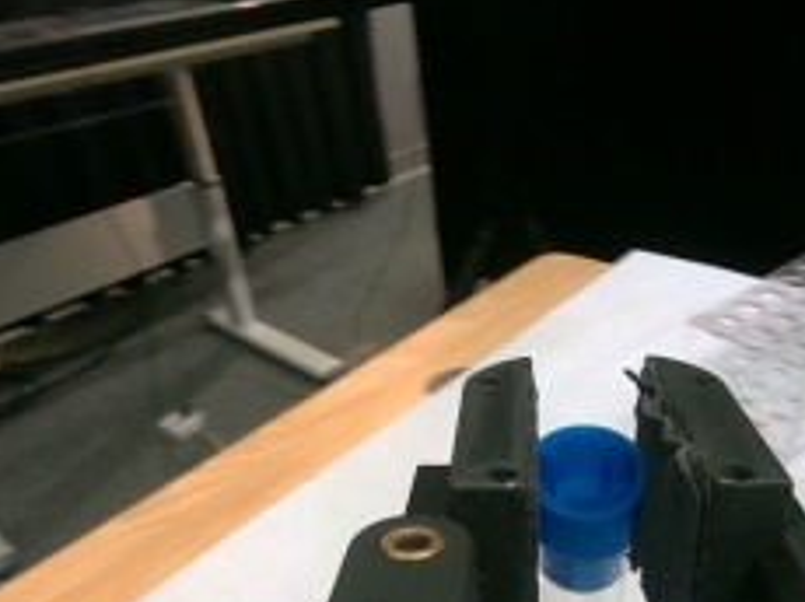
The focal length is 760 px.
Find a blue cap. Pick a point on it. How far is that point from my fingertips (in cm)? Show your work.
Where the fingertips would meet: at (578, 450), depth: about 11.4 cm
Blue cap: at (589, 456), depth: about 9.8 cm
Ahead = object depth - fingertip depth = 9.8 - 11.4 = -1.6 cm
Right of the fingertips: about 0.0 cm
Down from the fingertips: about 0.0 cm
Straight-line distance = sqrt(ahead^2 + right^2 + down^2) = sqrt((-1.6)^2 + 0.0^2 + 0.0^2) = 1.6 cm
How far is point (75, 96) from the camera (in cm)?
181.6
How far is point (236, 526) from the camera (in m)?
0.463
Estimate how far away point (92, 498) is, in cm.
144.5
